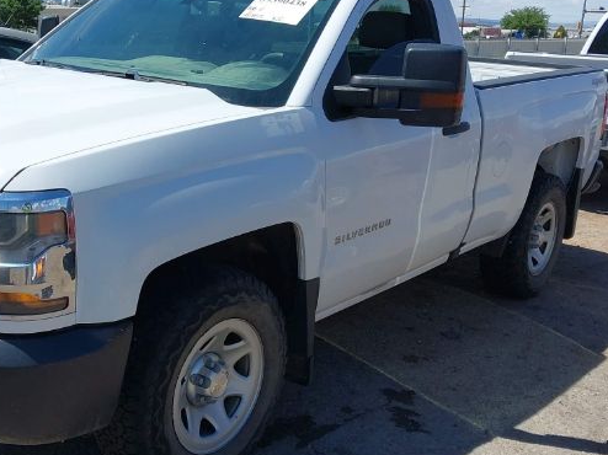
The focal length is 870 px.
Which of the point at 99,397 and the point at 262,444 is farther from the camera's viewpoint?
the point at 262,444

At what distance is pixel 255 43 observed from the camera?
152 inches

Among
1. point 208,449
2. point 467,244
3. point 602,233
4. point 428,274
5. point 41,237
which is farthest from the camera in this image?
point 602,233

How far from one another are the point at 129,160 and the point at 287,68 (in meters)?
1.13

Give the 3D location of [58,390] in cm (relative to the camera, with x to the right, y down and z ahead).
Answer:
(-76, 50, 262)

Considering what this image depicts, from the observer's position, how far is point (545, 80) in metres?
5.68

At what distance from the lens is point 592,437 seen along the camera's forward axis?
4206mm

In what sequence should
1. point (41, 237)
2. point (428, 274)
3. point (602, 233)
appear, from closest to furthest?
point (41, 237) < point (428, 274) < point (602, 233)

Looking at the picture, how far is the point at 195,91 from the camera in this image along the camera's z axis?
3.54m

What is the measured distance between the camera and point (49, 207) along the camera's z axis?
252cm

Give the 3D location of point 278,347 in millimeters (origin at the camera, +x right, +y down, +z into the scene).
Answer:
(-103, 485, 3522)

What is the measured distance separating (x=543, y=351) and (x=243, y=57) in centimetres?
264

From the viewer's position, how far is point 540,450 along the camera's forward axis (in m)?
4.02

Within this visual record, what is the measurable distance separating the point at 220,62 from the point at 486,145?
5.73 ft

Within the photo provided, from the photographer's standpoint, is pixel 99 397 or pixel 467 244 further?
pixel 467 244

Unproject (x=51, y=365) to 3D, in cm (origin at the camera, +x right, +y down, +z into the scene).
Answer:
(-77, 42, 258)

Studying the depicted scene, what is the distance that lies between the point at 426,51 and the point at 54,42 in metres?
2.09

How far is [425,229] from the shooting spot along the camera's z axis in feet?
14.6

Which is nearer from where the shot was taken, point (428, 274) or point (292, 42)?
point (292, 42)

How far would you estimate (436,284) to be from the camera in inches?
247

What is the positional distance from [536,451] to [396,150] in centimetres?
149

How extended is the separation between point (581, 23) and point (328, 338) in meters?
54.3

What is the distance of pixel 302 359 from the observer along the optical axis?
370 centimetres
